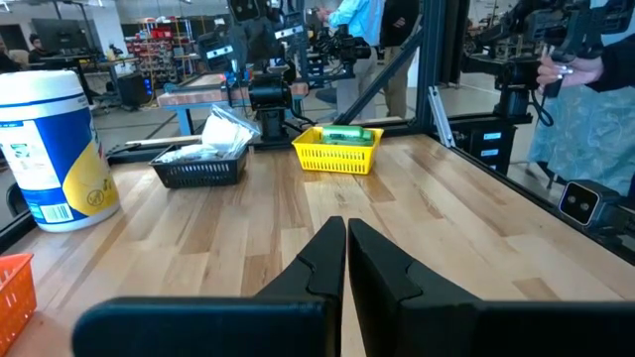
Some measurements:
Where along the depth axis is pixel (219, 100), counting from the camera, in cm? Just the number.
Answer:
192.9
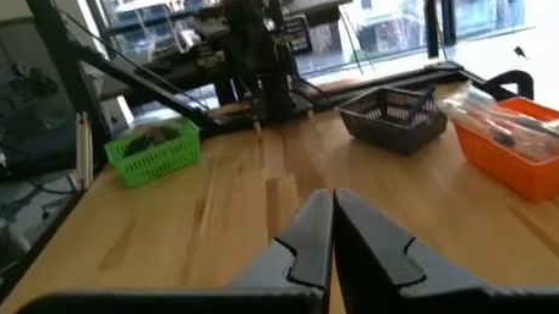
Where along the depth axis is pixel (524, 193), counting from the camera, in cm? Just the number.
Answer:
43.4
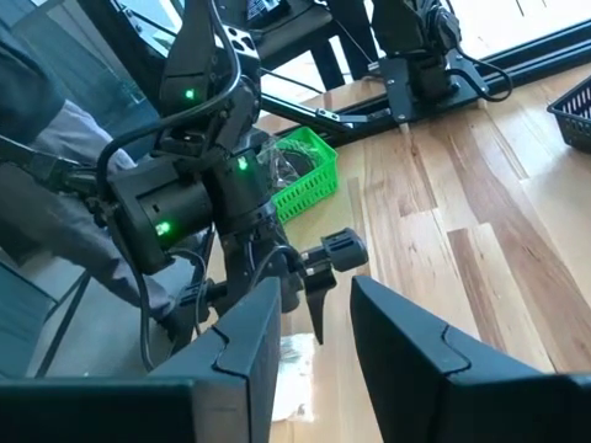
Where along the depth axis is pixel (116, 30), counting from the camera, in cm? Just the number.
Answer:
50.2
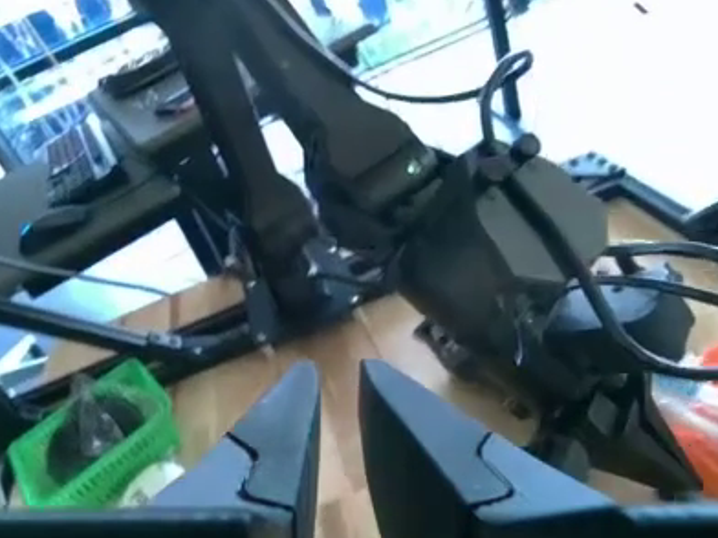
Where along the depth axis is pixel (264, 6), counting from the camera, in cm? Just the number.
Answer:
37.4
